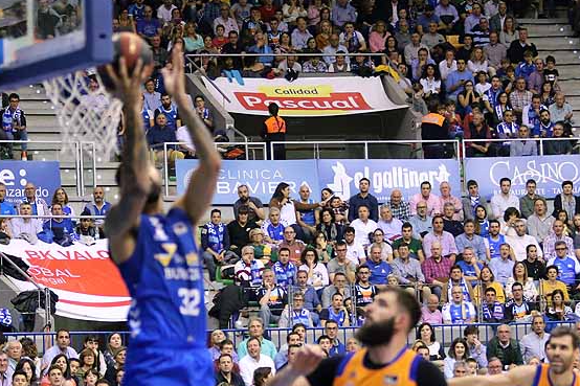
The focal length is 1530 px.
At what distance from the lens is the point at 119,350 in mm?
18171

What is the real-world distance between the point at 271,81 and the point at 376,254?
6983 millimetres

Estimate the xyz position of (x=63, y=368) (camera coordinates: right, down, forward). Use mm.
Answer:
(-2546, 1974, 17116)

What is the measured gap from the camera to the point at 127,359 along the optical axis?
7159 millimetres

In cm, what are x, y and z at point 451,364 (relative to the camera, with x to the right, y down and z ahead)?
(202, 214, 1905)

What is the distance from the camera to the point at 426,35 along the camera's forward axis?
97.7 feet

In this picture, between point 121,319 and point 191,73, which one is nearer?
point 121,319

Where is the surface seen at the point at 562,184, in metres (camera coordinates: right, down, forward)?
(4.41, -0.13, 24.81)

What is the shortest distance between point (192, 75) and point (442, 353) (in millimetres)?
9353

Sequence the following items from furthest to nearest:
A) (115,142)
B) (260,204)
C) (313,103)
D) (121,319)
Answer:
(313,103), (260,204), (121,319), (115,142)

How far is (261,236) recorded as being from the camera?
21819 mm

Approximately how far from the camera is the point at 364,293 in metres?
20.7

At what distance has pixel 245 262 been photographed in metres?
20.9

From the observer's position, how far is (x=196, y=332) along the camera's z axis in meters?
7.12

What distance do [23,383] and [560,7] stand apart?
18437mm

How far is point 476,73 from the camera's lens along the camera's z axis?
28.3 metres

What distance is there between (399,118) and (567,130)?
3405 mm

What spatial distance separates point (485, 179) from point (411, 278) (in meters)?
3.92

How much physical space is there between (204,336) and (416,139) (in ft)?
66.0

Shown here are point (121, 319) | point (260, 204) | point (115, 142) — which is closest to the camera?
point (115, 142)

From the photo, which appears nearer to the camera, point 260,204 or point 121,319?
point 121,319

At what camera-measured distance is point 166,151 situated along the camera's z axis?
23774 millimetres

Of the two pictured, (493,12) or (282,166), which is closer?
(282,166)
